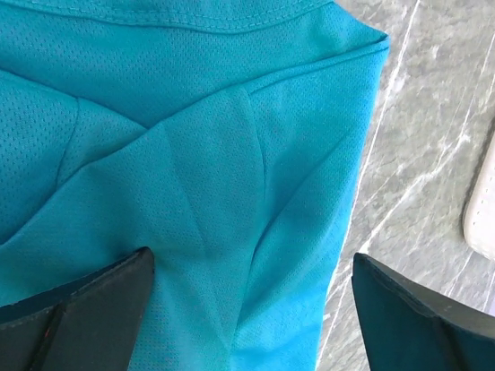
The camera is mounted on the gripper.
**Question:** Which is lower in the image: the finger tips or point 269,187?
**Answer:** the finger tips

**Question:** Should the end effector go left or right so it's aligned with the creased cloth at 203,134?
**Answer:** left

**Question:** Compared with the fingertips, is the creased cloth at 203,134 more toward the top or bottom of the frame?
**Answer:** top

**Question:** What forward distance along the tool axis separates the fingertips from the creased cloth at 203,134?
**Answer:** 0.034m

